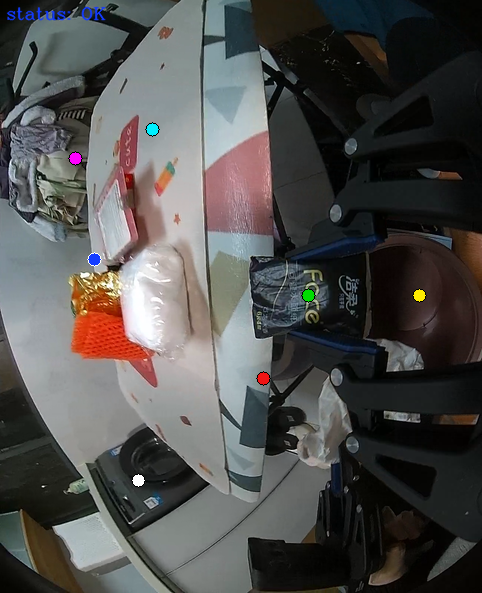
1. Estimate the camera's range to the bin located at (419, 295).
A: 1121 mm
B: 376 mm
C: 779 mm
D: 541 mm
B
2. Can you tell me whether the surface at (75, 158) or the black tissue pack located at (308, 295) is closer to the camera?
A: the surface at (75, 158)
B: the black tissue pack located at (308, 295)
B
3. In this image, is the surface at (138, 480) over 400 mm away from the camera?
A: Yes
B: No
A
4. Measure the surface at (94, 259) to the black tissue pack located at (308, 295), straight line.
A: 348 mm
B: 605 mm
B
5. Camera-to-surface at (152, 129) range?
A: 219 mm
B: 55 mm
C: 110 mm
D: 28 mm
A
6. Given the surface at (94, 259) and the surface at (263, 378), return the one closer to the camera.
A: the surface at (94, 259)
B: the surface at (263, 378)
B
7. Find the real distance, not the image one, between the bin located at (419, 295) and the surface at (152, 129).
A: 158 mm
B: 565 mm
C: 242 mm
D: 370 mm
B
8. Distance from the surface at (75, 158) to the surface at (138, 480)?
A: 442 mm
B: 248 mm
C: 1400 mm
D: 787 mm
C
